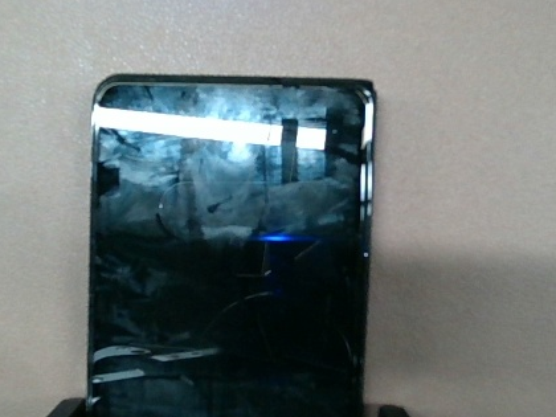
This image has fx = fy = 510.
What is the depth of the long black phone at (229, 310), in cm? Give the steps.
True span ≈ 7.1 cm
Edge pixels: (89, 307), (366, 313)
Apparent span = √((366 − 89)² + (313 − 307)²) = 277 px
Depth = focal length × true span ÷ apparent span = 510 × 7.1 ÷ 277 = 13.1 cm
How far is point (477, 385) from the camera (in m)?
0.142
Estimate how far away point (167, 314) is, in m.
0.131
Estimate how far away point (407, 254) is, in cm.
14.1
